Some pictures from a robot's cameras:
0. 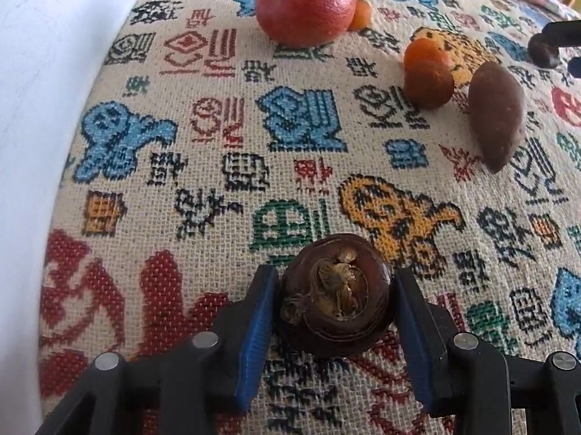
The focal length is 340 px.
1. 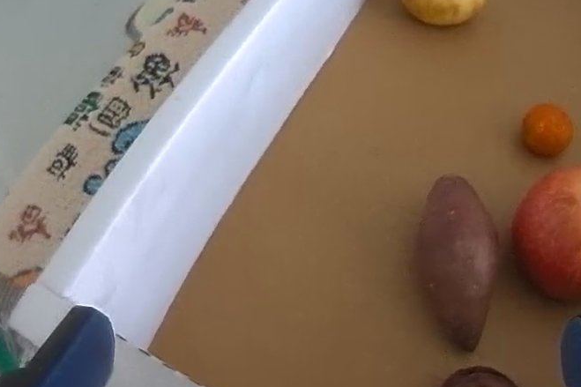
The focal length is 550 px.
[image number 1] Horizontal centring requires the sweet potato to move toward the left.
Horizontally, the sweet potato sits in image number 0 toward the right.
